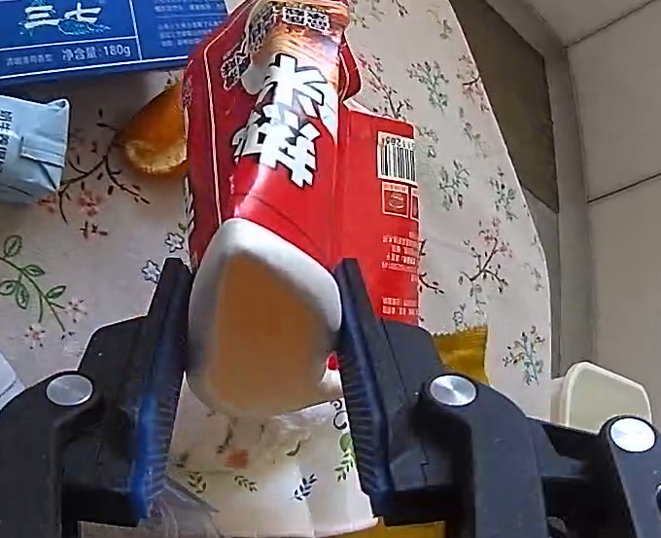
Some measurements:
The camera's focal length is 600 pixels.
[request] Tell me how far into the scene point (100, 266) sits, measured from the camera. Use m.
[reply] 0.241
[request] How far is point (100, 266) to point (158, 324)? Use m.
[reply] 0.160
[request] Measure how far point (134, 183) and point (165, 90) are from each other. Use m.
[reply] 0.046
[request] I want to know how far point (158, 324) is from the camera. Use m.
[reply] 0.097
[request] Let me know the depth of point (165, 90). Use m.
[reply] 0.262
